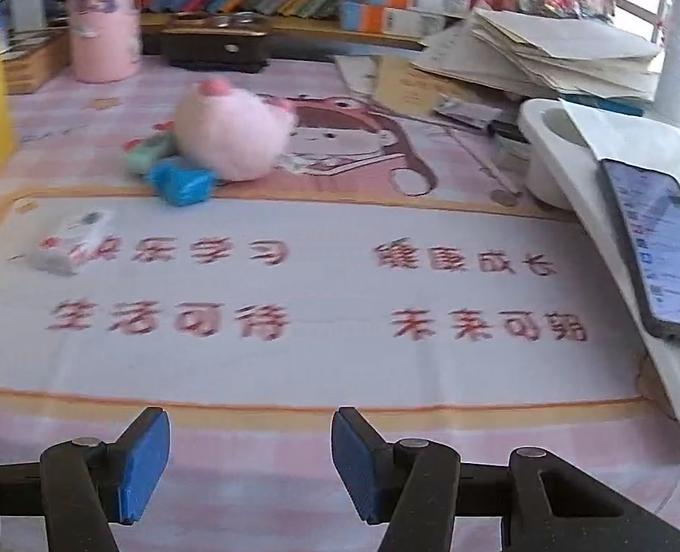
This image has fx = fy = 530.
[request] Looking at this photo, what's the depth of the point at (x=245, y=389) in millimetres? Leave out the unit.
[reply] 258
[request] Tell which is farther away: the point at (x=615, y=294) or the point at (x=133, y=144).
[reply] point at (x=133, y=144)
[request] Checking: how far is the point at (x=246, y=533) from my camera right now in millimetres? Leave out the unit.
[reply] 207
[request] Quick check: how far is the point at (x=133, y=144) from the point at (x=535, y=495) in millimetres? Leave out the unit.
[reply] 445
[request] Which lies at a shorter distance from the camera: the point at (x=175, y=116) or the point at (x=535, y=495)?
[reply] point at (x=535, y=495)
[request] What is the distance between the camera and the point at (x=231, y=506) in millimetres? Leave out the unit.
[reply] 218
